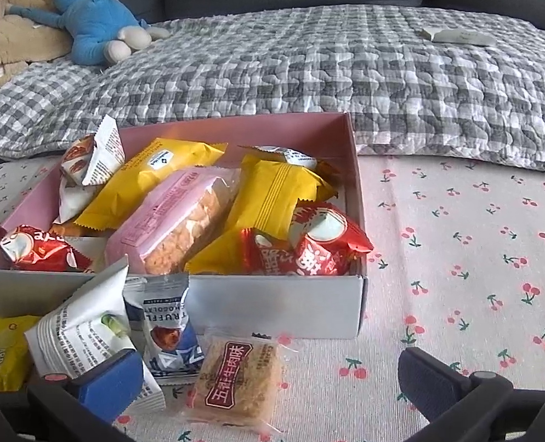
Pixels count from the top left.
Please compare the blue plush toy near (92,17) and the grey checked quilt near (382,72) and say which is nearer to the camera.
grey checked quilt
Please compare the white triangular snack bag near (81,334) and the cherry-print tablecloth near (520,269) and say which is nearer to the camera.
white triangular snack bag
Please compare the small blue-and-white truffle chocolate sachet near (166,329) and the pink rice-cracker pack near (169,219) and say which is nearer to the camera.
small blue-and-white truffle chocolate sachet
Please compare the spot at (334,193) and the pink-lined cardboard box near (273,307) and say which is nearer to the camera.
pink-lined cardboard box near (273,307)
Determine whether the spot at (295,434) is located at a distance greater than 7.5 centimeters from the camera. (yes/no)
Yes.
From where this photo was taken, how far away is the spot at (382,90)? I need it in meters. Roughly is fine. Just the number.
0.35
